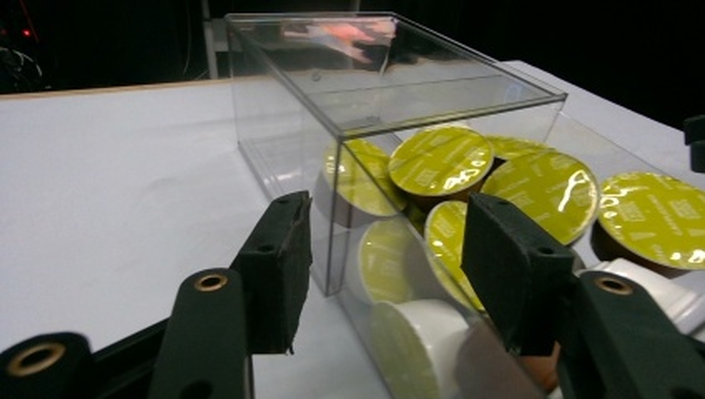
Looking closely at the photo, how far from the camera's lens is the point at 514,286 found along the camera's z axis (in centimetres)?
7.6

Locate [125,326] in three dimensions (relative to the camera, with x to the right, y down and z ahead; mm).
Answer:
(-135, 77, 215)

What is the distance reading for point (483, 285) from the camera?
0.09 meters

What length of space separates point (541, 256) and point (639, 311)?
0.02 m

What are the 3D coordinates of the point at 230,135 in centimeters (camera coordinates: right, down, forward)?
(-14.9, -7.8, 44.4)

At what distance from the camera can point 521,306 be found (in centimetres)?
7.3

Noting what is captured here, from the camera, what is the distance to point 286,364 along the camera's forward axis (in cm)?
21.8

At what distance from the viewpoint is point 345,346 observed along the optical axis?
242mm

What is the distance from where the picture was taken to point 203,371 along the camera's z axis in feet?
0.16

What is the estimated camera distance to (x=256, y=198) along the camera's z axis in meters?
0.35

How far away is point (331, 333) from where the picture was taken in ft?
0.81

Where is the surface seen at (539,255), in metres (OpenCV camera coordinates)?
(0.037, 0.011, 0.070)

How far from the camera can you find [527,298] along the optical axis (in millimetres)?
72
